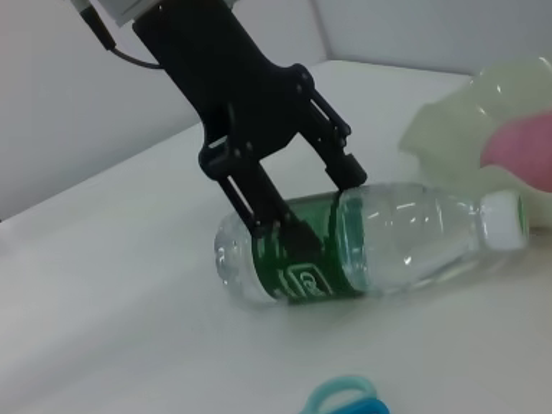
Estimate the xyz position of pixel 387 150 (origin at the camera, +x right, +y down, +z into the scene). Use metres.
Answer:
(0.089, -0.046, 0.696)

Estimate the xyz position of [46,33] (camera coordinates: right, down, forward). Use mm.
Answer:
(-229, -173, 882)

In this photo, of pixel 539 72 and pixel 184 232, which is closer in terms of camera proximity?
pixel 539 72

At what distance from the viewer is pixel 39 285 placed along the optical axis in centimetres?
69.7

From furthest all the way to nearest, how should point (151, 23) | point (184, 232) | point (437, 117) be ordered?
point (184, 232) → point (437, 117) → point (151, 23)

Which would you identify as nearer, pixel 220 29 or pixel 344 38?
pixel 220 29

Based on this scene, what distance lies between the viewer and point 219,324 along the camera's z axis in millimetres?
538

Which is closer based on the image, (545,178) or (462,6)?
(545,178)

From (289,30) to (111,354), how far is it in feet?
1.741

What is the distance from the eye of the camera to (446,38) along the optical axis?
795 mm

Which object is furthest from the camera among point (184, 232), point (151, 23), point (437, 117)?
point (184, 232)

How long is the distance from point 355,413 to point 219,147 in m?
0.152

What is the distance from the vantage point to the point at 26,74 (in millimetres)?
886

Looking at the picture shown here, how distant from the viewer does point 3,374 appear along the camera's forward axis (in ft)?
1.907

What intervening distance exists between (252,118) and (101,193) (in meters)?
0.432

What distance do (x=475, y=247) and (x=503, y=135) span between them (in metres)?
0.074

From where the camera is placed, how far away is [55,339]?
1.968 ft

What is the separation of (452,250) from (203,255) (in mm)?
228

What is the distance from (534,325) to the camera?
42.7 cm

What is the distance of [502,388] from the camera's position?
1.289ft

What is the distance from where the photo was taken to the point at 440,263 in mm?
471

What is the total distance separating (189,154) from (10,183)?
0.638 feet

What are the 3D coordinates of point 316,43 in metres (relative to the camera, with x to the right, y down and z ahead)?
(0.047, -0.187, 0.996)
